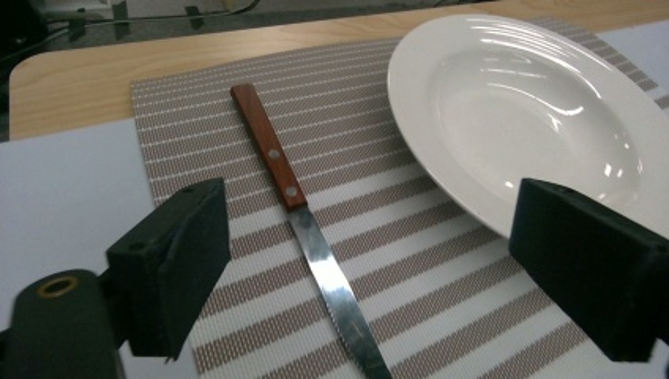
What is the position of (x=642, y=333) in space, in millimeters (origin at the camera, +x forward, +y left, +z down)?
(69, -62, 29)

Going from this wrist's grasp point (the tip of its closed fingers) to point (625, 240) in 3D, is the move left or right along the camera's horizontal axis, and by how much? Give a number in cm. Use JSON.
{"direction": "right", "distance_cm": 4.8}

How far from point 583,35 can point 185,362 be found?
0.465 meters

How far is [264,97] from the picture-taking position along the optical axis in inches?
9.68

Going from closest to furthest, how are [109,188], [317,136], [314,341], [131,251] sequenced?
[131,251] < [314,341] < [109,188] < [317,136]

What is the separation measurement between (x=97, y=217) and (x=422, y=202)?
0.186m

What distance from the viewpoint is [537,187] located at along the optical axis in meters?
0.090

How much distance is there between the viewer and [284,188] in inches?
7.73

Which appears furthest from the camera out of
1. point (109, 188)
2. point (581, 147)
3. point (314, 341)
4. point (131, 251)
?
point (581, 147)

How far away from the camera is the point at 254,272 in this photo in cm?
17.9

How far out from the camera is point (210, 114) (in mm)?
229

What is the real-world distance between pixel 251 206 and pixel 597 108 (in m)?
0.267

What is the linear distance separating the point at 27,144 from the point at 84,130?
2.9 cm

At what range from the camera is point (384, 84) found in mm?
272

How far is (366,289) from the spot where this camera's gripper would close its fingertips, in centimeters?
8.9

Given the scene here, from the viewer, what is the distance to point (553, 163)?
9.67 inches

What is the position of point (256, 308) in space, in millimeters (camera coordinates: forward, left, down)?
(170, 39, 59)

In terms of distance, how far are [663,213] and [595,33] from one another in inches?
10.34

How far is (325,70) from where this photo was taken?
273 millimetres

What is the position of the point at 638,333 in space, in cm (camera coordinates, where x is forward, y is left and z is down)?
(6.9, -6.2, 2.9)

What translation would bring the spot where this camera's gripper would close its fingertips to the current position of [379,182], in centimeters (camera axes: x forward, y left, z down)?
(11.0, -1.9, -0.7)

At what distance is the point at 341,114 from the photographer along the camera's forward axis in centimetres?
24.8

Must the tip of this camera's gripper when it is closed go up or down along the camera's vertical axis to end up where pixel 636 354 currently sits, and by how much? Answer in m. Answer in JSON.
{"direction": "down", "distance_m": 0.032}

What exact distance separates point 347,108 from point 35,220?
0.196 metres

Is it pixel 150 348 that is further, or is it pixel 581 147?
pixel 581 147

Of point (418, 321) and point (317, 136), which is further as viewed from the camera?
point (317, 136)

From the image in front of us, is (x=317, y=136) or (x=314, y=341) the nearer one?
(x=314, y=341)
